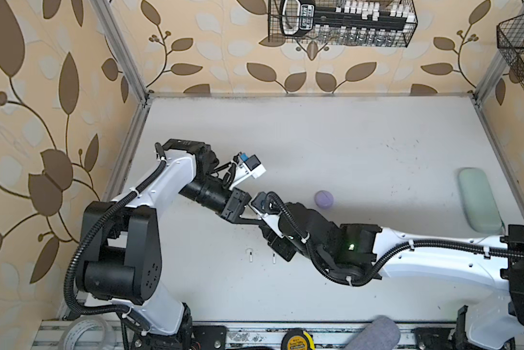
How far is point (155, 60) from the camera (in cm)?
115.5
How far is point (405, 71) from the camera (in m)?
1.183
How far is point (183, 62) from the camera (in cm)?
116.4
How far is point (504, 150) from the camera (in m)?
1.143
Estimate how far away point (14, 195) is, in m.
0.704
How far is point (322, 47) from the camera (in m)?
1.122
